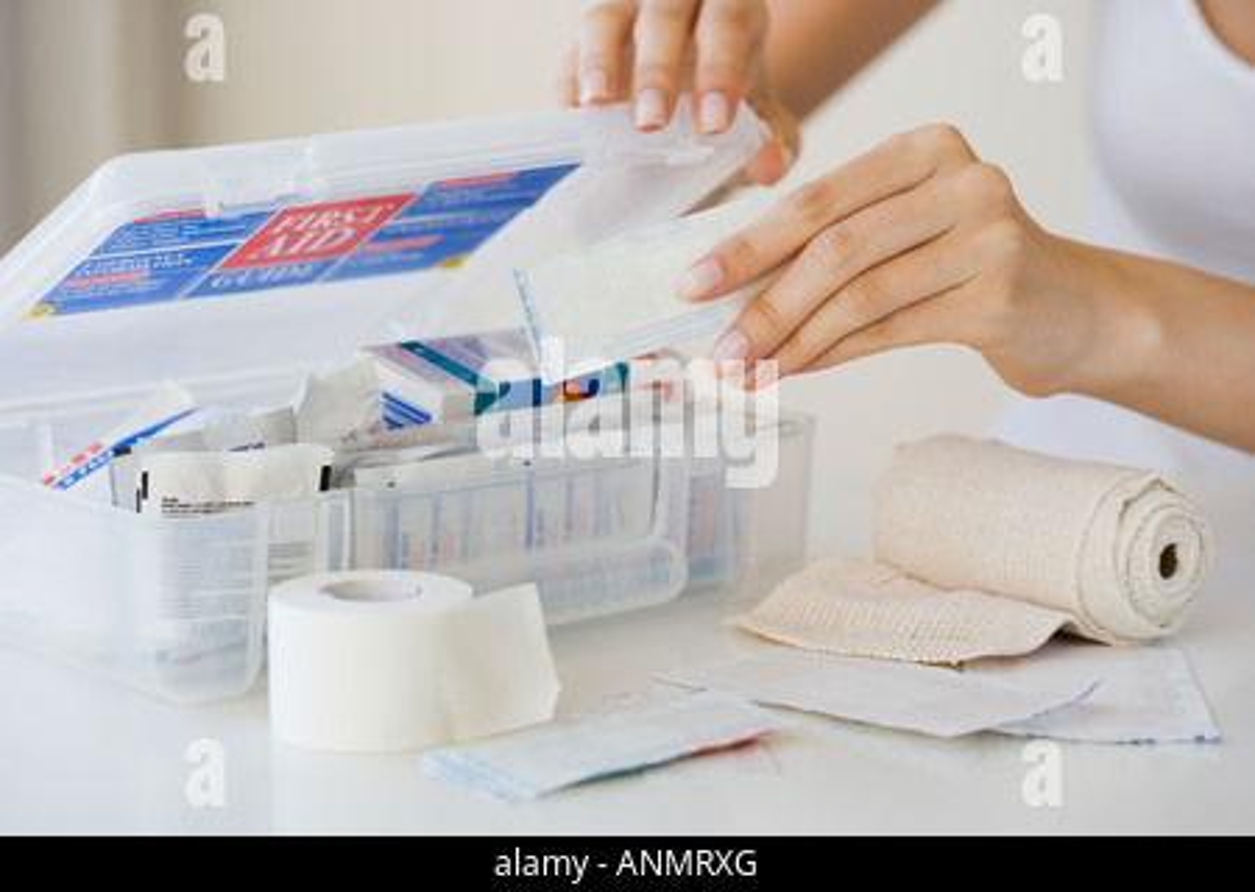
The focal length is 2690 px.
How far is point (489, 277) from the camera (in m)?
0.892
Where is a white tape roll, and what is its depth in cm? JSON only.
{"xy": [405, 662], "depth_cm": 64.4}
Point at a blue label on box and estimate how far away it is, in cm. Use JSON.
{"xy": [294, 243], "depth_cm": 80.6}
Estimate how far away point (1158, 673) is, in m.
0.733
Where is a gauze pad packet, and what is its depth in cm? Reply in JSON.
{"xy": [631, 294], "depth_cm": 74.3}
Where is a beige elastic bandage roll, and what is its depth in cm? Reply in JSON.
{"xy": [997, 558], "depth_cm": 76.6}
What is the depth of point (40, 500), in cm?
69.8
